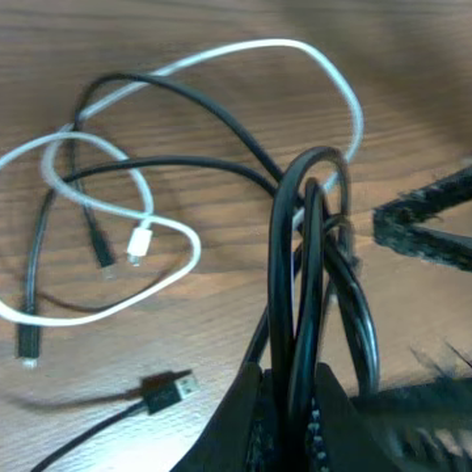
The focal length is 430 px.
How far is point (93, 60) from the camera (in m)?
0.281
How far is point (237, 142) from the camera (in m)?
0.312
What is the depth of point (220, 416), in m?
0.069
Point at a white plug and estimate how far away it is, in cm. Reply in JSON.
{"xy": [143, 235], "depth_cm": 27.8}
